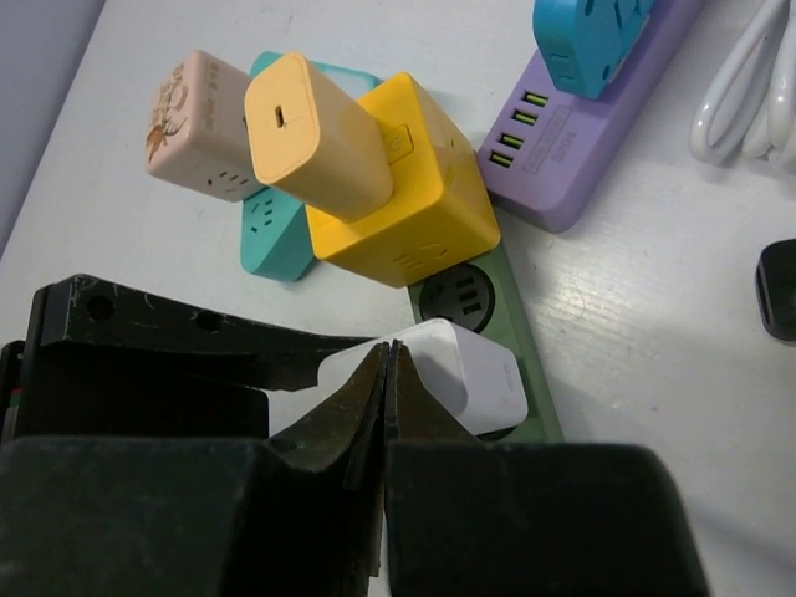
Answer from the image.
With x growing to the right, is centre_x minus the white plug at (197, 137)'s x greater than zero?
Yes
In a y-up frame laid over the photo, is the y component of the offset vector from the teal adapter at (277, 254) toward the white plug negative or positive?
Positive
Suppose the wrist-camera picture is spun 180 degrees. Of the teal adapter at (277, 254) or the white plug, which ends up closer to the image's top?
The teal adapter
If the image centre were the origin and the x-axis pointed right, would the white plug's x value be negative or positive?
Negative
